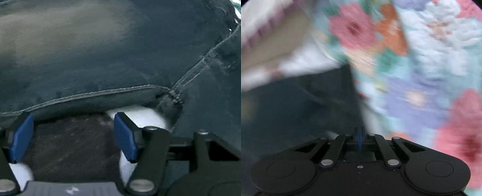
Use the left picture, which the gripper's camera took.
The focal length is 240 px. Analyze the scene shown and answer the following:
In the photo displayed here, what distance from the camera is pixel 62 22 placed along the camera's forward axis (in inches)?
8.39

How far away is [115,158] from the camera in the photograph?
0.174m

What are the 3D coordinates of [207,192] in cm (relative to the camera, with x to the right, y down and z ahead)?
(2.7, 2.8, 6.4)

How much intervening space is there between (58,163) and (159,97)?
0.337 feet

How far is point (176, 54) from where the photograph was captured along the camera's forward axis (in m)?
0.244

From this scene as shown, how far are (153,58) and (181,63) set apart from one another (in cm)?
3.4

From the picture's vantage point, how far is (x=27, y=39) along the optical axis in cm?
18.8

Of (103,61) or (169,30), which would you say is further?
(169,30)

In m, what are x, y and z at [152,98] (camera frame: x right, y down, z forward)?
(0.028, 0.001, 0.205)

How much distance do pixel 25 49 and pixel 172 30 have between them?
16.4 cm

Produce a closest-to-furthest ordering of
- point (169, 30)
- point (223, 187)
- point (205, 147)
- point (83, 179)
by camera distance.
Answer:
point (223, 187) → point (205, 147) → point (83, 179) → point (169, 30)

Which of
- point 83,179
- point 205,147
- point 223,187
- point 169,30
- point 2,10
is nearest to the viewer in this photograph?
point 223,187

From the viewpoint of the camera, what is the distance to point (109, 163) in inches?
6.71

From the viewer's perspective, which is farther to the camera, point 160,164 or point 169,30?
point 169,30

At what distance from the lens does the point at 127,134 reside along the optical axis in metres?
0.114

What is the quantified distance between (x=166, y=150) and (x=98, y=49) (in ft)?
0.461

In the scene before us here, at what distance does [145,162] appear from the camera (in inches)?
3.17

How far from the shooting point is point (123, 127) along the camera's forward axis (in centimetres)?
12.2

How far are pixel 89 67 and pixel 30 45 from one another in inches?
2.10

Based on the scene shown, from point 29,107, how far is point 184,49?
0.175 meters

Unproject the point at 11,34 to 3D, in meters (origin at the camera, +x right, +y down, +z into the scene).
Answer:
(-0.093, -0.054, 0.186)

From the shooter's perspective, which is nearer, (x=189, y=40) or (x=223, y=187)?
(x=223, y=187)

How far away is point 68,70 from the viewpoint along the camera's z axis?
0.619ft
